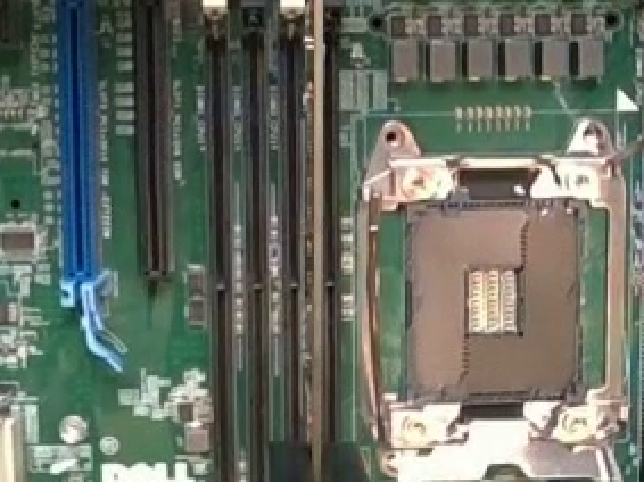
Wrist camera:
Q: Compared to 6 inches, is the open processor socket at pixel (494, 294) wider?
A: No.
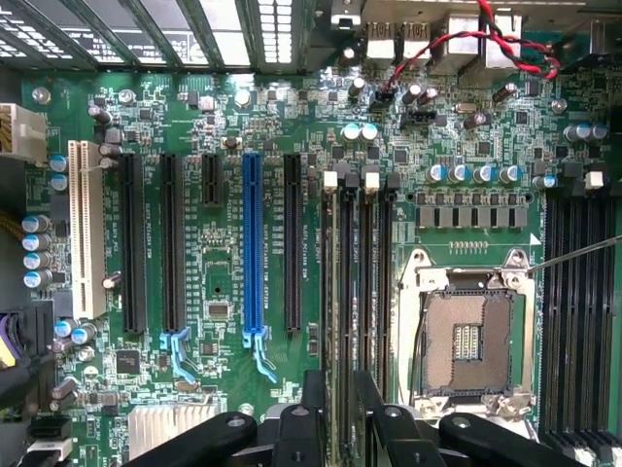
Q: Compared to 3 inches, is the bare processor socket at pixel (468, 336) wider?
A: No.
